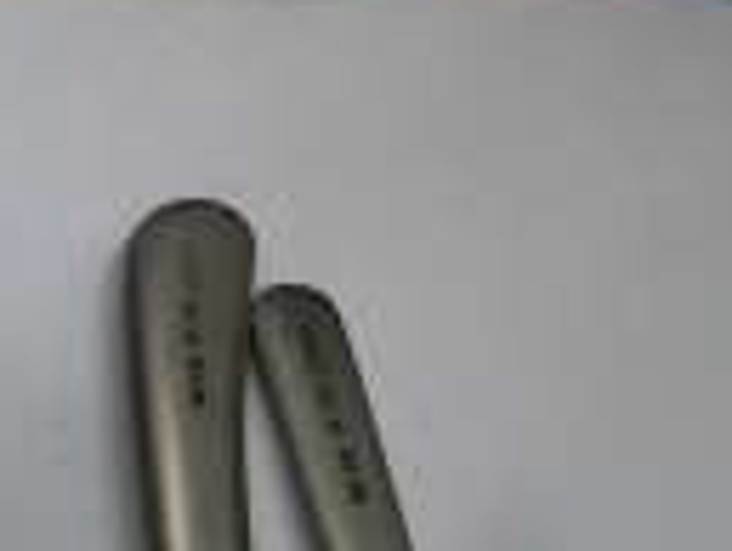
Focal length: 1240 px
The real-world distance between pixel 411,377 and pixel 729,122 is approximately 88 mm.
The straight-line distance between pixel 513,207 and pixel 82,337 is 74 mm.
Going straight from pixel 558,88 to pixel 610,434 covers 75 mm.
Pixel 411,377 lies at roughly 173 mm from the camera.
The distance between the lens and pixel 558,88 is 228 mm.
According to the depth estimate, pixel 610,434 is 175 mm from the camera.
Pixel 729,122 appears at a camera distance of 232 mm.
